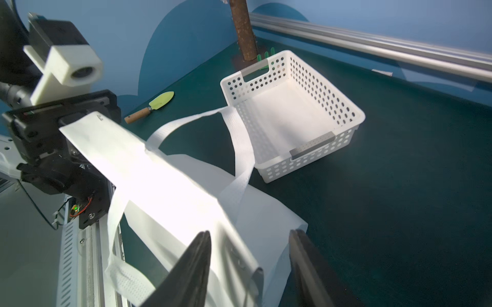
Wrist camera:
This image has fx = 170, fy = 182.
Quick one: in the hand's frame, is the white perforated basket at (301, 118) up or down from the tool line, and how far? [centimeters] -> 4.9 down
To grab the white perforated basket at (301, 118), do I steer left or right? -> right
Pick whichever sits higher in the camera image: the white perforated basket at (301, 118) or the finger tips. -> the white perforated basket at (301, 118)
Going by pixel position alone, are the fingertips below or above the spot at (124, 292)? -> above
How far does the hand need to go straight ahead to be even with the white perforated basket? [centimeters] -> 35.8
